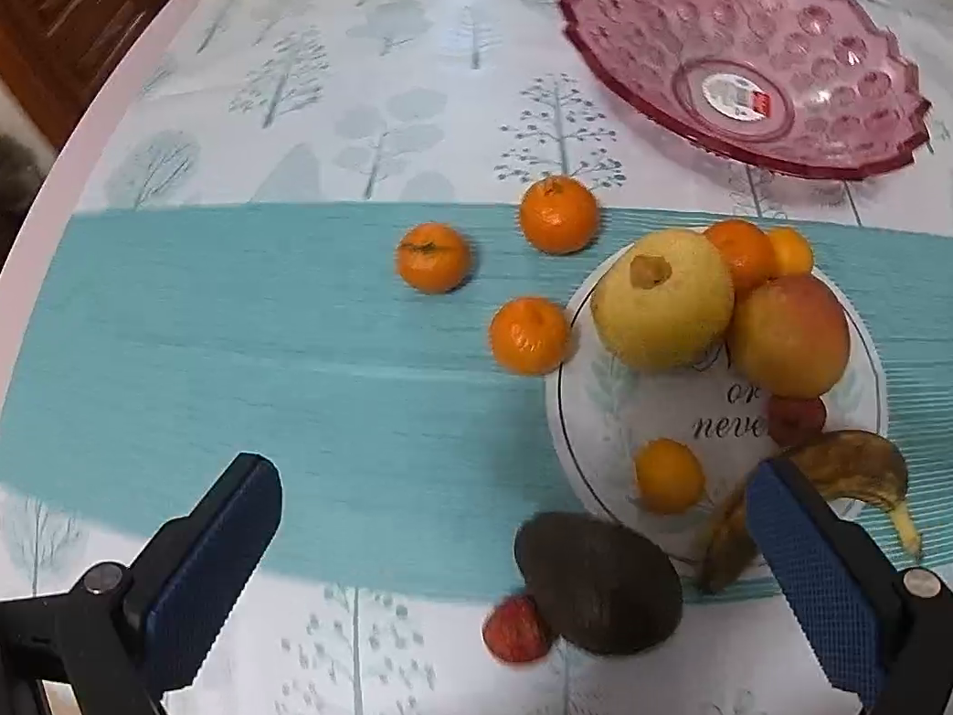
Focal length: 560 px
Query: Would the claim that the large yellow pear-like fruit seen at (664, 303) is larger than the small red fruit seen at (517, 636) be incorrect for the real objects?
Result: no
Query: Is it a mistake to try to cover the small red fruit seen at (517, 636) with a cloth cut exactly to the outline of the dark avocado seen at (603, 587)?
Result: no
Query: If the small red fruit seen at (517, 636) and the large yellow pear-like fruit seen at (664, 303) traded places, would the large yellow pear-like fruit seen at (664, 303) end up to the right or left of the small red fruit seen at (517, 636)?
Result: left
